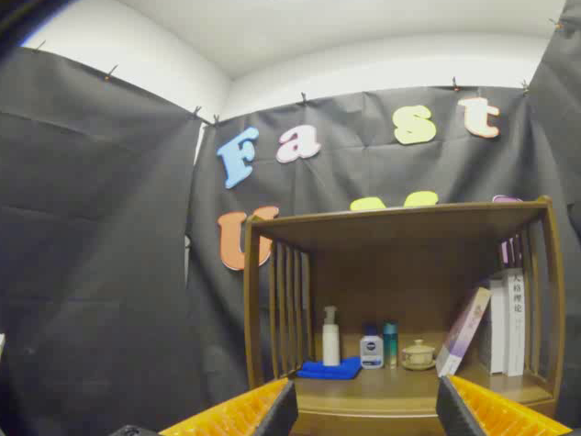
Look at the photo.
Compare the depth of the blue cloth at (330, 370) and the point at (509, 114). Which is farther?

the point at (509, 114)

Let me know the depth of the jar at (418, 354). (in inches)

approximately 22.2 in

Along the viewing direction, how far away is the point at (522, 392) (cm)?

approximately 29.5 cm

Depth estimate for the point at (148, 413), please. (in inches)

approximately 32.6 in

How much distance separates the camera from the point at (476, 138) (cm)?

approximately 108.6 cm

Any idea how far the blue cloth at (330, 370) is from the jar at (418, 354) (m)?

approximately 0.213 m

